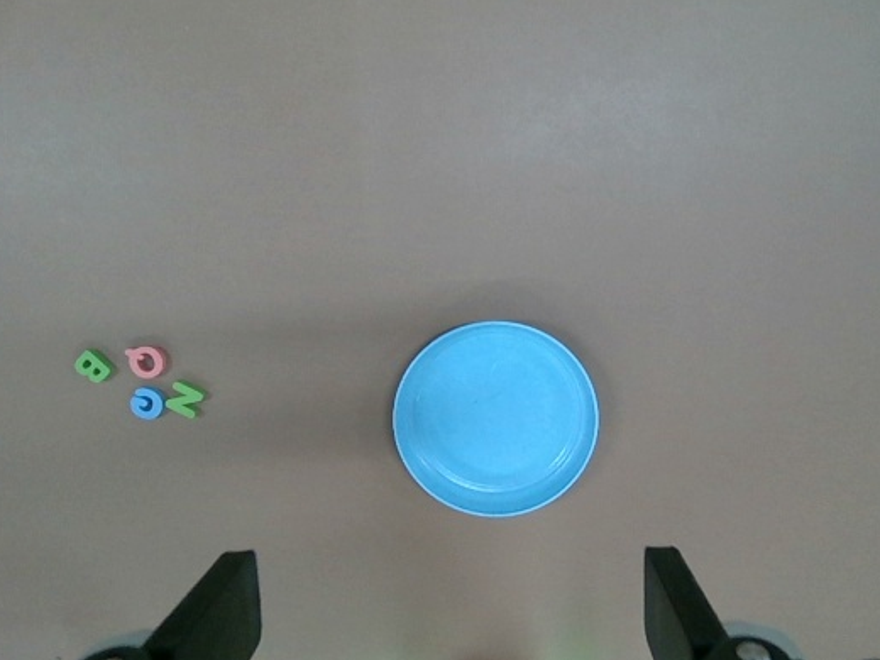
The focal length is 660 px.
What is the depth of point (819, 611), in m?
0.690
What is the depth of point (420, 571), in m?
0.684
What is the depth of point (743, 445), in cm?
65.7
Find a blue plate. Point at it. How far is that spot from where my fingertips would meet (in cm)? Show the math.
Where the fingertips would meet: pixel (451, 561), depth: about 16.4 cm
Blue plate: pixel (495, 417), depth: about 64.8 cm
Forward = object depth - fingertip depth = 64.8 - 16.4 = 48.4 cm
Right of the fingertips: about 1.1 cm
Down from the fingertips: about 3.4 cm
Distance = sqrt(forward^2 + right^2 + down^2) = sqrt(48.4^2 + 1.1^2 + 3.4^2) = 48.5 cm
